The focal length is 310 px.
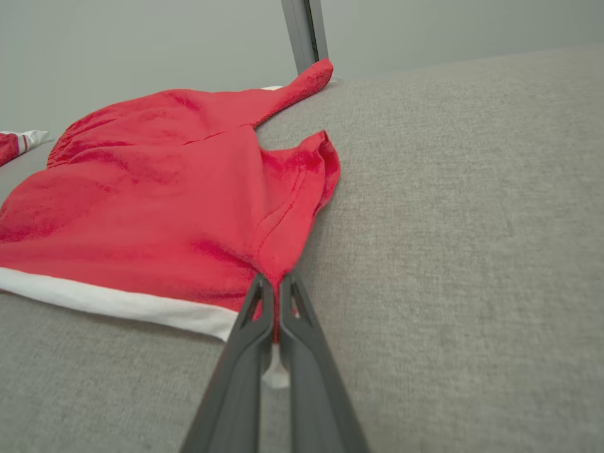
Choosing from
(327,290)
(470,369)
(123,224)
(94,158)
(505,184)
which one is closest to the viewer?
(470,369)

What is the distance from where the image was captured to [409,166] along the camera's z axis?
7.47 inches

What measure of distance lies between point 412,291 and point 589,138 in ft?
0.461

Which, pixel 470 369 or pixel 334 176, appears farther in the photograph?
pixel 334 176

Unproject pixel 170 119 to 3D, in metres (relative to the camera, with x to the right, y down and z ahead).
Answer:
(-0.121, -0.098, 0.281)

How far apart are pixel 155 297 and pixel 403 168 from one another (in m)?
0.153

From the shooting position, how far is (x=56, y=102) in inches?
31.29

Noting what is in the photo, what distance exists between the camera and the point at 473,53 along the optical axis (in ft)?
1.896

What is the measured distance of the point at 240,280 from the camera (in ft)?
0.457

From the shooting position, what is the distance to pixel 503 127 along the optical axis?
0.201 meters

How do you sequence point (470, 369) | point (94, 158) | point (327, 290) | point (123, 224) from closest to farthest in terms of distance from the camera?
point (470, 369), point (327, 290), point (123, 224), point (94, 158)

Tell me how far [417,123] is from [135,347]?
21.8 centimetres

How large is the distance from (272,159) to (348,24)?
1.641 feet

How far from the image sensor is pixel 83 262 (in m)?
0.173

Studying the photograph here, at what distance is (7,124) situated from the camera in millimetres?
865

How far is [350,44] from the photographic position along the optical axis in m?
0.599

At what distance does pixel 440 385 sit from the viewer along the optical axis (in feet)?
0.345

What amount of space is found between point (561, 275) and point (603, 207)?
0.153 feet

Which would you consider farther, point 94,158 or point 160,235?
point 94,158

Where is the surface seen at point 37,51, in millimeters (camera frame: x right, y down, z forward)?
(-631, -421, 696)

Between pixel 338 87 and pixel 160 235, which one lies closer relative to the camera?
pixel 160 235

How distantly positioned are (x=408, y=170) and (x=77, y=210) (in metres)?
0.228

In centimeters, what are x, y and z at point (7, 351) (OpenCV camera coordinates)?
(-16.5, 7.0, 15.0)
